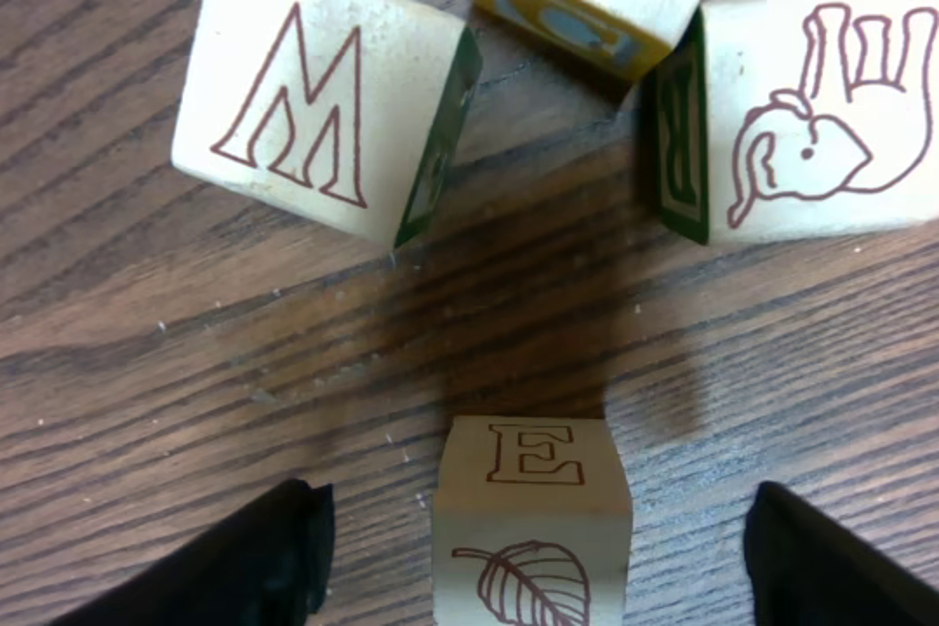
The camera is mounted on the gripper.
Relative to the gripper, the brown drawing near <839, 136> is on the right.
Getting the TCP in line with the elephant cube near <807, 84> takes 1.4 inches to the right and 2.7 inches up.
Judging by eye, the brown drawing near <839, 136> is 2.7 inches from the camera.
The picture puts the elephant cube near <807, 84> at a depth of 2.6 inches.
